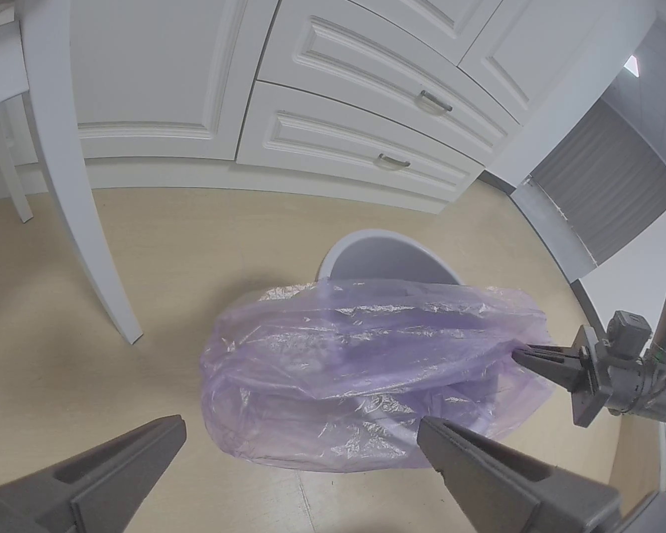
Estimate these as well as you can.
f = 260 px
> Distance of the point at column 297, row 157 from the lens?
Its depth is about 0.568 m.
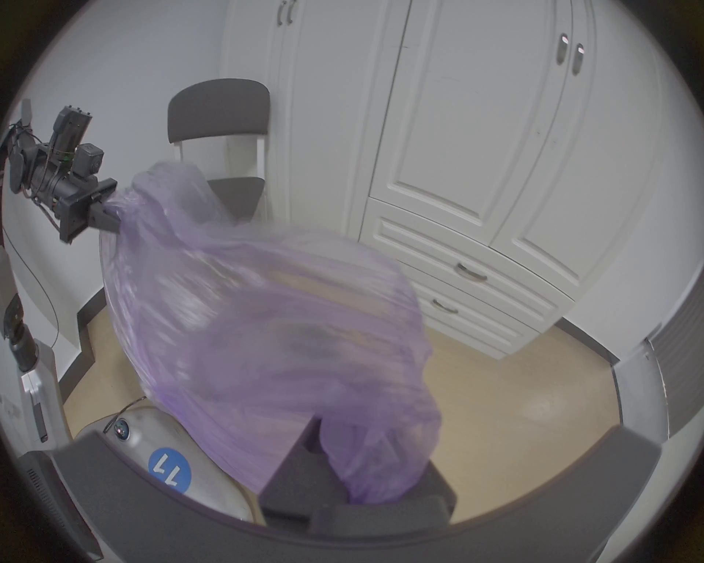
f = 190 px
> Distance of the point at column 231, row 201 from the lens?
Its depth is about 0.451 m.
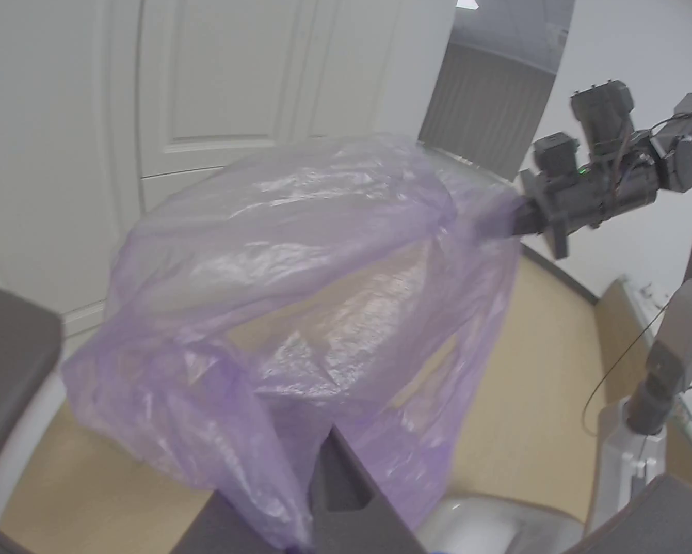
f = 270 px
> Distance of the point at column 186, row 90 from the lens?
Its depth is about 0.388 m.
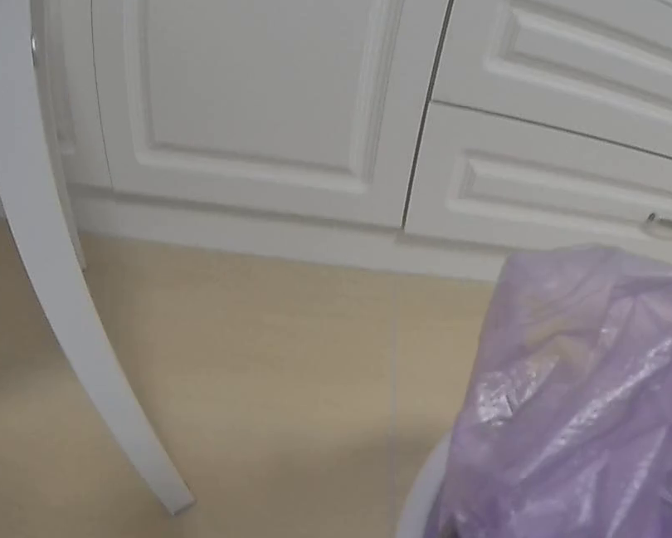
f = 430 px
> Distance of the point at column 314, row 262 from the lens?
Its depth is about 0.650 m.
